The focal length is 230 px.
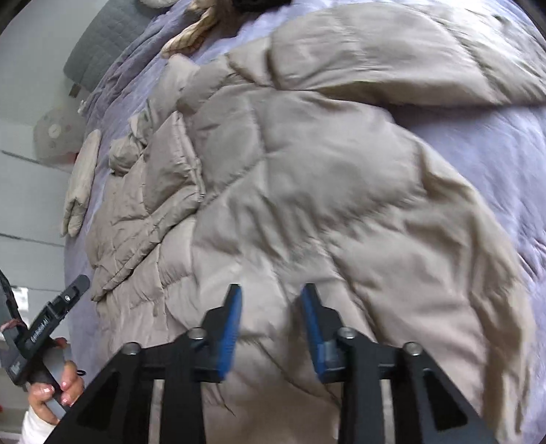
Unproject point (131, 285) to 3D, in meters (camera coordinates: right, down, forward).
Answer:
(-0.179, 0.078, 0.238)

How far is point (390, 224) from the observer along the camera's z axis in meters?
0.099

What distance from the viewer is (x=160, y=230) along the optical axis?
0.226m

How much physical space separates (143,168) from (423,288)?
0.889 ft

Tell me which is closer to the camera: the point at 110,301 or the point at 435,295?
the point at 435,295

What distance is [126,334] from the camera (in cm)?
22.6

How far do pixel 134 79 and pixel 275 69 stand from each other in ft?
2.969

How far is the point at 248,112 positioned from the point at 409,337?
179 mm

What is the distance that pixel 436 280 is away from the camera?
0.081 metres

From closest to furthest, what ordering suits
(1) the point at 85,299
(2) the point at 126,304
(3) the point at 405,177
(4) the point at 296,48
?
(3) the point at 405,177 → (4) the point at 296,48 → (2) the point at 126,304 → (1) the point at 85,299

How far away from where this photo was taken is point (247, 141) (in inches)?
6.34

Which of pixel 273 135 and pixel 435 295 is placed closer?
pixel 435 295

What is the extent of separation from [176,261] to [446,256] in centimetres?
20.8

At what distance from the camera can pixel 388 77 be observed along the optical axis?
10.6 cm

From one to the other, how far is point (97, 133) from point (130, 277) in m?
0.806

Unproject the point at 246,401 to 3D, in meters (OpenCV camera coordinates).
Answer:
(-0.018, 0.124, 0.120)

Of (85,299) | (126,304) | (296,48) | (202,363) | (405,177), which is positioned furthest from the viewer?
(85,299)

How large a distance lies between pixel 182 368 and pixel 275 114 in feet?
0.507

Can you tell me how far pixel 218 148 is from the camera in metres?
0.181

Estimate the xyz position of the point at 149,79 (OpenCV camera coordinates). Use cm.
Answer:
(-38.2, -45.4, 52.6)

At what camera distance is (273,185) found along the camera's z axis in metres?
0.144

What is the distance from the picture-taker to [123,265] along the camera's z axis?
25.3 centimetres
